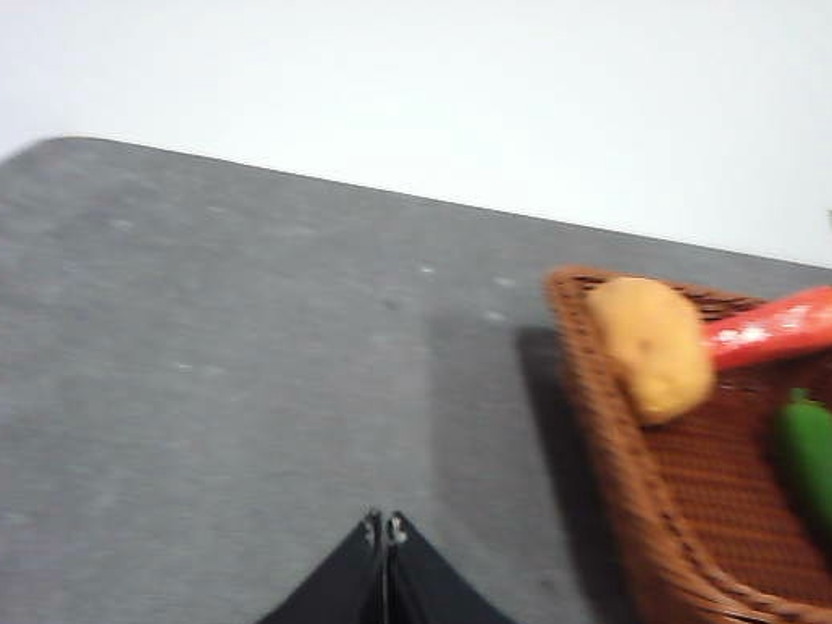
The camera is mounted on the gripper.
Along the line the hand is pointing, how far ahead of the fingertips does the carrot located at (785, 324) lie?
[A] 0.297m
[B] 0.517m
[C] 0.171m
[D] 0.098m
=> A
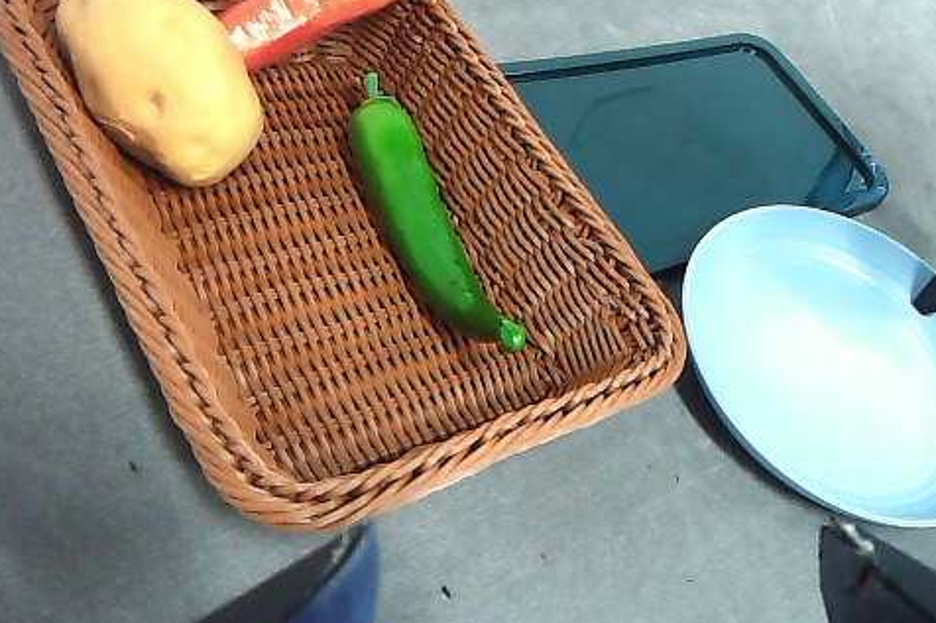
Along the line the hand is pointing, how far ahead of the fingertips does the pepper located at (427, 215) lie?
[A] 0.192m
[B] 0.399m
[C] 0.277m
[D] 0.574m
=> C
